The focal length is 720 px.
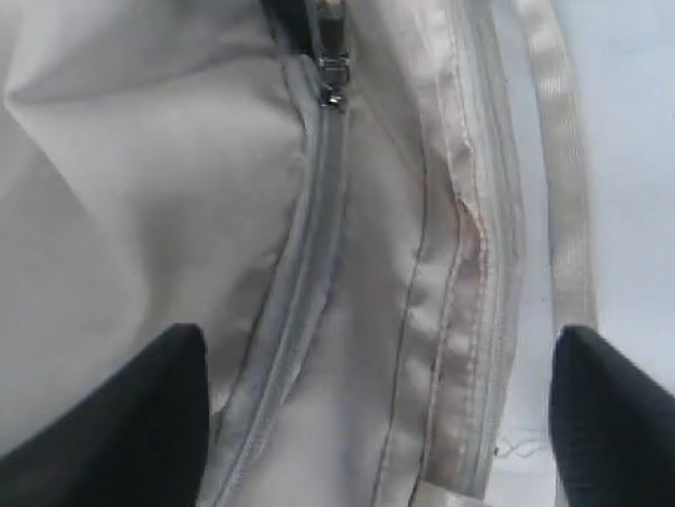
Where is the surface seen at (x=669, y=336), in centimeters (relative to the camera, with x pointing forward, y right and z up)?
(32.2, 14.7, -3.7)

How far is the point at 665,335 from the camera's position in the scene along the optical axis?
1.058ft

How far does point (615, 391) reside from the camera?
9.5 centimetres

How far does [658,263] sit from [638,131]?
0.063m

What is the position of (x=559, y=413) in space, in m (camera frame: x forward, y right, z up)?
(0.118, 0.035, -0.025)

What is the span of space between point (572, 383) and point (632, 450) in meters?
0.021

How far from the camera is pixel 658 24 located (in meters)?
0.343

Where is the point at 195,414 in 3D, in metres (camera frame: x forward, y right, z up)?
(0.114, -0.021, -0.024)

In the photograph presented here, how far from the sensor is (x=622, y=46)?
0.345m

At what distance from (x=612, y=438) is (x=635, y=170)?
27.0 centimetres

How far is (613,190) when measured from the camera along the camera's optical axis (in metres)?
0.334

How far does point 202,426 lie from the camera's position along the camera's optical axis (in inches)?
4.68

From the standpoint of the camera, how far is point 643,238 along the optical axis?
0.329 metres

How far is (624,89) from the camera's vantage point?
0.342 meters

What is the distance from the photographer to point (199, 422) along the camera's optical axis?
11.6 centimetres
